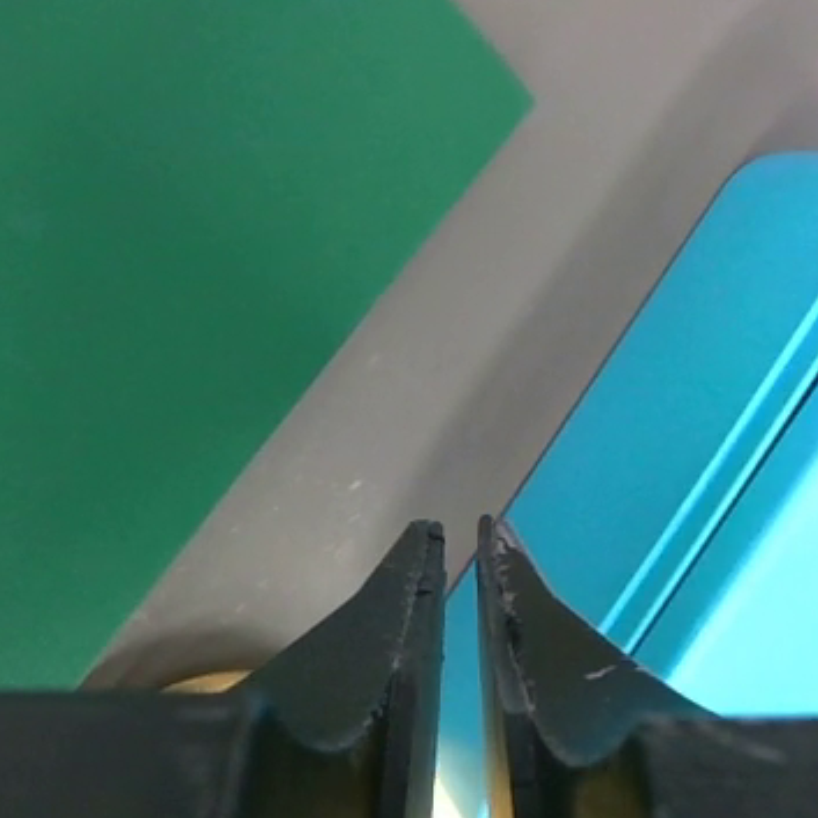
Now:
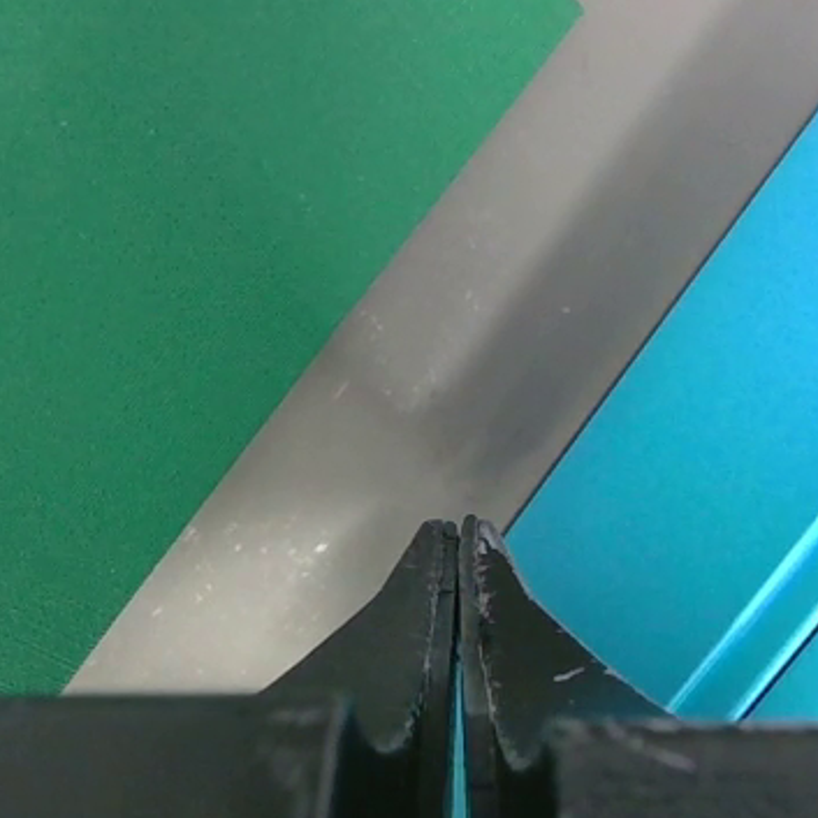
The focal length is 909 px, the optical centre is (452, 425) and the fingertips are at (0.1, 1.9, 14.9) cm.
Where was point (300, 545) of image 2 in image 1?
[351, 496]
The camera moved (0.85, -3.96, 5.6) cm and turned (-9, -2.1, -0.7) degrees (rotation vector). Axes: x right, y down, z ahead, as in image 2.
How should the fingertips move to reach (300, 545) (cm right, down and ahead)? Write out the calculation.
In image 1: (351, 496)
Lens distortion: small
Without the rotation = (351, 496) rotated by (9, 2.1, 0.7) degrees = (385, 352)
Shift in y = 352 - 545 = -193 px
Pixels from centre = 352 - 425 = -73 px
Depth = (focal length * move down - pixels from centre * move ahead) / shift = (909 * (-3.96) - (-73) * 5.6) / (-193) = (-3599.64 - (-408.8)) / (-193) = -3190.84 / (-193) = 16.5 cm
Right of the camera = (x - centre x) * depth / focal length = (300 - 452) * 16.5 / 909 = -2.8 cm
Down from the camera = (y - centre y) * depth / focal length = (545 - 425) * 16.5 / 909 = 2.2 cm
Offset = (right, down, depth) - fingertips = (-2.8, 2.2, 16.5) - (0.1, 1.9, 14.9) = (-2.9, 0.3, 1.6) cm
Between the fingers? maybe
